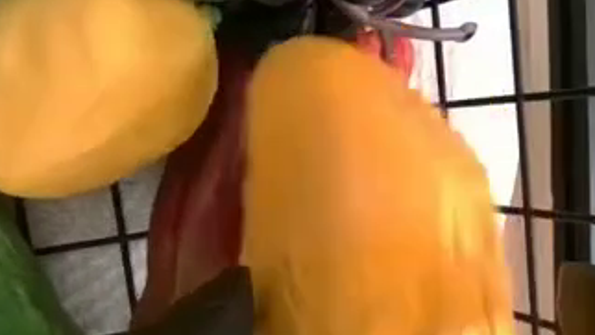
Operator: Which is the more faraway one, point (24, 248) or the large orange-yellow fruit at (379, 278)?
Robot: Point (24, 248), by depth.
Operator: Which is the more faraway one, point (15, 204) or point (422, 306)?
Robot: Point (15, 204), by depth.
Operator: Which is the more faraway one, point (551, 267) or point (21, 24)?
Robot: Point (551, 267), by depth.
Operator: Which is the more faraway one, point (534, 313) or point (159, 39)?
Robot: Point (534, 313), by depth.
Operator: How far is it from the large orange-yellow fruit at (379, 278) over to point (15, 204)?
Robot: Looks like 116 millimeters.
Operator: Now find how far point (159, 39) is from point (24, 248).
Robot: It's about 62 millimeters.
